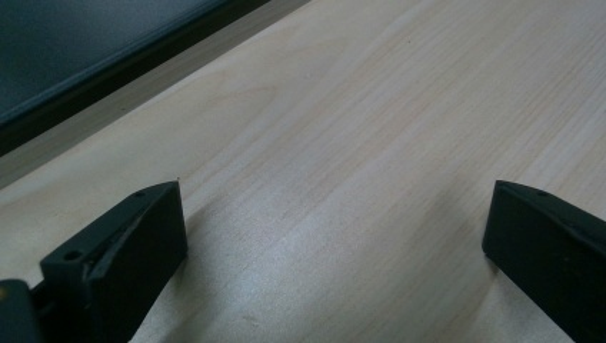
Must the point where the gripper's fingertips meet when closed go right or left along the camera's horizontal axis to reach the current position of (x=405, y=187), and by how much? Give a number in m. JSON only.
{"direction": "right", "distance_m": 0.036}

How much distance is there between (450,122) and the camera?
15.4cm

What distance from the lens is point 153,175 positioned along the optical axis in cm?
14.2

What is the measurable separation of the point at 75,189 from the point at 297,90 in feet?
0.377

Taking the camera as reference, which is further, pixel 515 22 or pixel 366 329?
pixel 515 22

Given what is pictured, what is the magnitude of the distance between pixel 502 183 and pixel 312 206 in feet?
0.237

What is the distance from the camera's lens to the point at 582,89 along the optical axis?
0.163 m

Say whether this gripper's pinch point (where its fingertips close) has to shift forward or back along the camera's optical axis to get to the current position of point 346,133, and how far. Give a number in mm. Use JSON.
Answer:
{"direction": "forward", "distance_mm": 38}

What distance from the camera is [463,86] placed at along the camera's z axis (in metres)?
0.164

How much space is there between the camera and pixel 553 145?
14.7 centimetres

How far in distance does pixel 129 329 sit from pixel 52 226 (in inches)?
3.64

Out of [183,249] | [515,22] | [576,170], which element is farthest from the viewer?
[515,22]

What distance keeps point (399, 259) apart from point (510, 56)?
137mm

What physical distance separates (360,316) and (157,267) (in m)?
0.074

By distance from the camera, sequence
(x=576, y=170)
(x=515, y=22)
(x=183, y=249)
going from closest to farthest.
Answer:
(x=183, y=249)
(x=576, y=170)
(x=515, y=22)

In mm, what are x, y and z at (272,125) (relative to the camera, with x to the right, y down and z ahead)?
(-15, -23, 154)

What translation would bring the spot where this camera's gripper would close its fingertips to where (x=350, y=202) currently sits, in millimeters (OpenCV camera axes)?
(11, 6, 22)

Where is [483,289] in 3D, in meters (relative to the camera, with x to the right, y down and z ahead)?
(0.069, 0.045, 0.118)

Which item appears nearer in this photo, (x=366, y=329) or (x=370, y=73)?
(x=366, y=329)

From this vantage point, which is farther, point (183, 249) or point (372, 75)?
point (372, 75)

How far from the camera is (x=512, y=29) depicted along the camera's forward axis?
0.184 meters

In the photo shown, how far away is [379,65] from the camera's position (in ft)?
0.563

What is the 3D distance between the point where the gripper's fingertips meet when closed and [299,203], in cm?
2.6

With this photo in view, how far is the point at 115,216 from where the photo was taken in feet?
0.243

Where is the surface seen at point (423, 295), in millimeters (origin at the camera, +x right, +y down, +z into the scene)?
(46, 47, 117)

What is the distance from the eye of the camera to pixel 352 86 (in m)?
0.165

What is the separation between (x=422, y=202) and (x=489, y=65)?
3.78 inches
